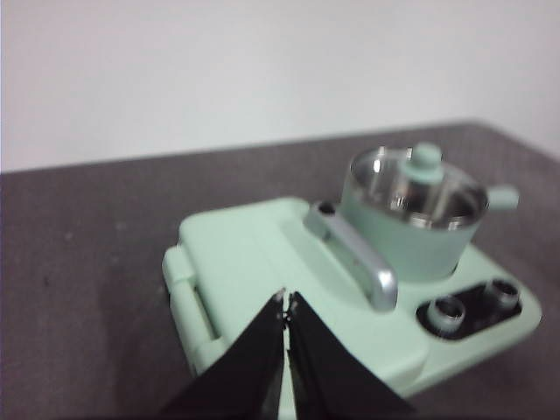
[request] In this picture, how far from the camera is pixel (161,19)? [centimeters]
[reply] around 62.1 centimeters
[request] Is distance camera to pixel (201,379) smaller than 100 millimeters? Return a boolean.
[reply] true
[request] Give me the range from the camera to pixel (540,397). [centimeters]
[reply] around 41.0 centimeters
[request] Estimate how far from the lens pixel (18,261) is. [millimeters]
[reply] around 482 millimeters
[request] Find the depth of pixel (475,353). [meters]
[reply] around 0.379 meters
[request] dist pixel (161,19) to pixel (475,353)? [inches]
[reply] around 24.4 inches
